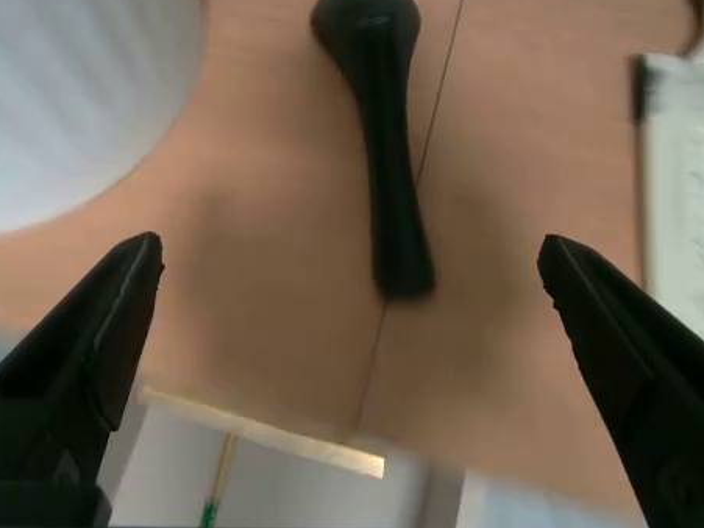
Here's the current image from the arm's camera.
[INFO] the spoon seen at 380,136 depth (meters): 0.208
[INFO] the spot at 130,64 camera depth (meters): 0.194
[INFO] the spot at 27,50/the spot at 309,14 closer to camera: spot at 27,50
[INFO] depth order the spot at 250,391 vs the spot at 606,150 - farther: spot at 606,150
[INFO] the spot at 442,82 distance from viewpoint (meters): 0.223
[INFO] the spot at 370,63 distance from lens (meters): 0.217
